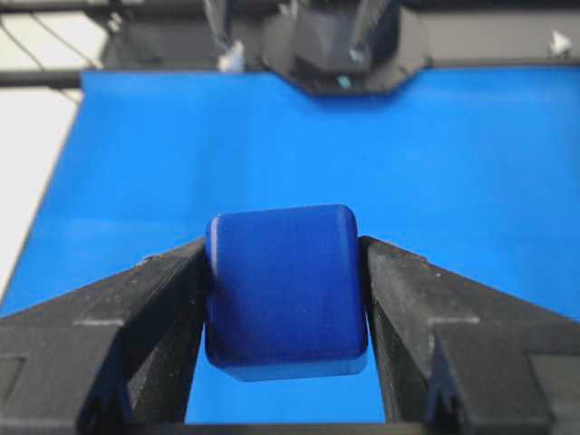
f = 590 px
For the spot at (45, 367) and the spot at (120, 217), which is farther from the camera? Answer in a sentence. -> That's the spot at (120, 217).
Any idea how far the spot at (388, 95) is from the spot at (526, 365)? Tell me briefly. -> roughly 0.622 meters
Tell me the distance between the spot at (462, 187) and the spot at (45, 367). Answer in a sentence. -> The distance is about 0.560 meters.
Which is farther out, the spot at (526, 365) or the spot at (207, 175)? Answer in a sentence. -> The spot at (207, 175), it's more distant.
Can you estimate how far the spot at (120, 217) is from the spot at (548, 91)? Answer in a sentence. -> I'd say 0.487 meters.
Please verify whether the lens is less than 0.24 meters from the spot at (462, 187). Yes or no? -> no
